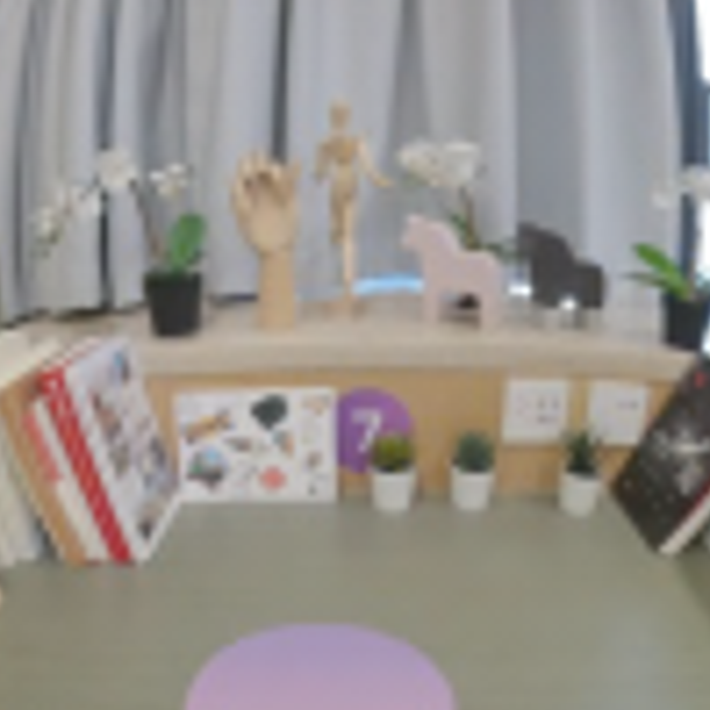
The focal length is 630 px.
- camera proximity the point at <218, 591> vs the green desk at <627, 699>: green desk at <627, 699>
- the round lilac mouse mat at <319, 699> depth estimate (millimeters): 471
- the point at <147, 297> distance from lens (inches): 33.5
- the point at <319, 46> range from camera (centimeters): 104.7
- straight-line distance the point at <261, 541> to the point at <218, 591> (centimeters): 10.9
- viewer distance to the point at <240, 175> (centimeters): 80.4
